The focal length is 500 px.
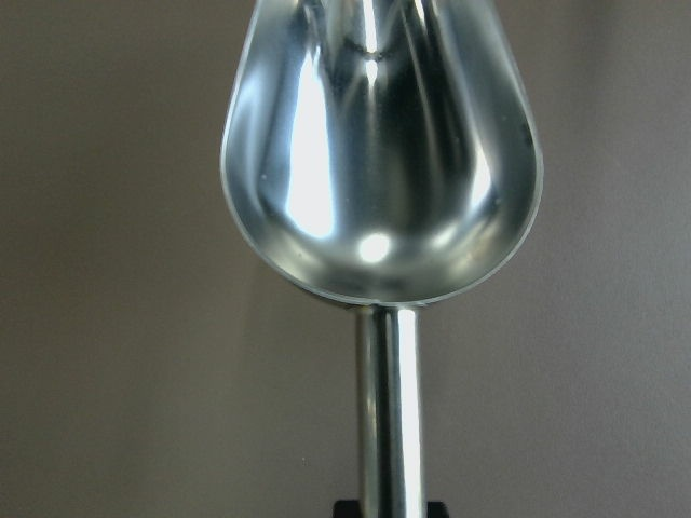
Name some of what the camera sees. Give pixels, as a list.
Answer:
- steel scoop (378,163)

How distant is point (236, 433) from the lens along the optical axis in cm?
25.1

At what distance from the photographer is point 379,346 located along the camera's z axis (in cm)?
11.0

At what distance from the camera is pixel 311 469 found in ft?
0.806

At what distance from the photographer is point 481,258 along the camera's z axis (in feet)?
0.465

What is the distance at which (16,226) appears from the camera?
276 mm

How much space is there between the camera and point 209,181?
0.892 feet

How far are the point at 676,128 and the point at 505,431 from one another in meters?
0.179

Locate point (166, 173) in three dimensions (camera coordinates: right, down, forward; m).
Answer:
(-0.099, -0.046, 0.274)

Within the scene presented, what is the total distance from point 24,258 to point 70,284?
0.103 feet

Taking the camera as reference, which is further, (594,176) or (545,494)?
(594,176)

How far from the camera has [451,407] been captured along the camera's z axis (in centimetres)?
24.6

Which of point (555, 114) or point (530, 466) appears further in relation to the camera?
point (555, 114)

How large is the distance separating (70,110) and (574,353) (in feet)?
0.991

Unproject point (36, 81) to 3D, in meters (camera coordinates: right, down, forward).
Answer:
(-0.180, -0.102, 0.289)

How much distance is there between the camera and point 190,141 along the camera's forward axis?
0.276 meters

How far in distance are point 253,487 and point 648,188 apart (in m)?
0.250
